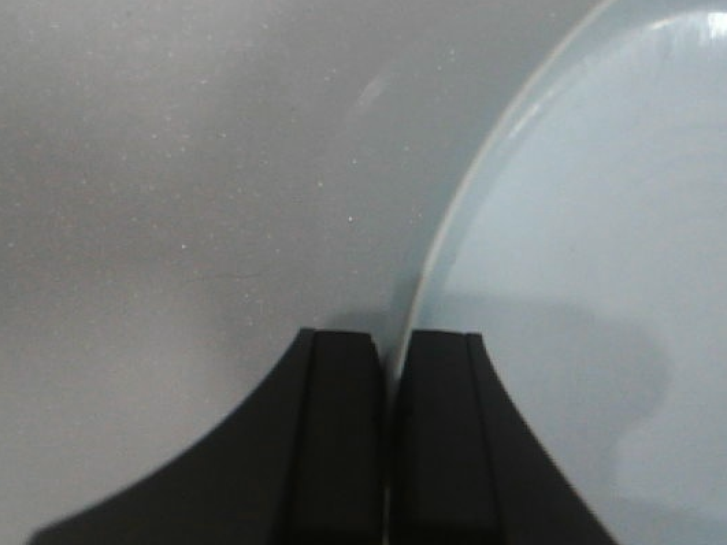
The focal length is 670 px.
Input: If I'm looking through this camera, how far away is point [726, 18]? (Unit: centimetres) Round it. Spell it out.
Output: fifteen centimetres
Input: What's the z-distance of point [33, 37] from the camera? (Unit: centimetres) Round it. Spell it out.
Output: fourteen centimetres
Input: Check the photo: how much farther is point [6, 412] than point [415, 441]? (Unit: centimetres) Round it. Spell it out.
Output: eight centimetres
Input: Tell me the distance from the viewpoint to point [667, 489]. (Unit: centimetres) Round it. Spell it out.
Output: nineteen centimetres
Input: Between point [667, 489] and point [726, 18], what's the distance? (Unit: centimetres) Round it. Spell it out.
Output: twelve centimetres
